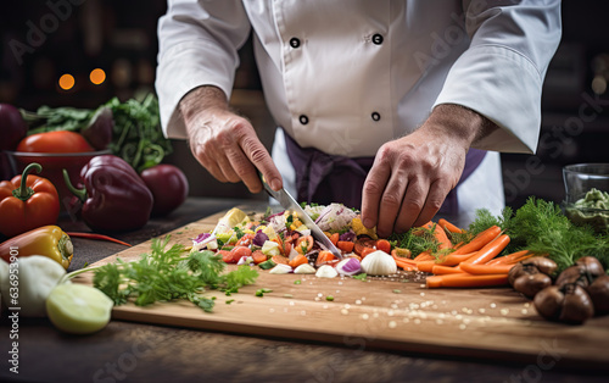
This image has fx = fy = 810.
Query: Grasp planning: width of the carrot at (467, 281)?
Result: 0.015 metres
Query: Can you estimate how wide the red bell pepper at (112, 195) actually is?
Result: 0.100 metres
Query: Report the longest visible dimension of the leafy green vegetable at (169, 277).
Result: 0.178 metres
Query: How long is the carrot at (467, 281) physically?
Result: 0.090 metres
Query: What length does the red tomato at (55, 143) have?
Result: 0.105 metres
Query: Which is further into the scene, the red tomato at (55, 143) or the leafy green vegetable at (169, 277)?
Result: the red tomato
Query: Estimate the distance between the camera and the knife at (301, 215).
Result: 1.054 metres
